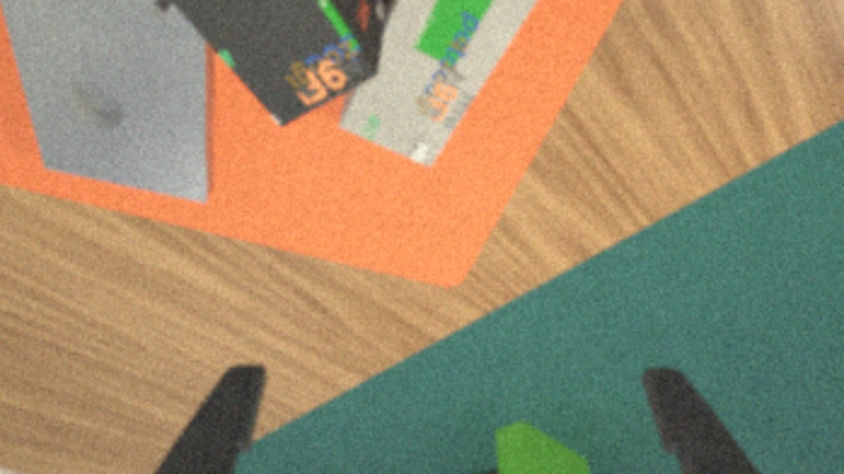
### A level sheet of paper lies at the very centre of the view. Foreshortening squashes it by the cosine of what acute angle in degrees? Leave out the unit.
43

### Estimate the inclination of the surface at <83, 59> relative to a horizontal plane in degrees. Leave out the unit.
0

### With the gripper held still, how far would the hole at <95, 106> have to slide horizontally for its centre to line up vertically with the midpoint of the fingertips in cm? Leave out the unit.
19.6

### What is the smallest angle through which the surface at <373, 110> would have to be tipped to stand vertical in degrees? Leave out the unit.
90

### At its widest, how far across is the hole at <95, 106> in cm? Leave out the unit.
2.9

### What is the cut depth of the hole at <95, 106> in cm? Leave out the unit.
1.0

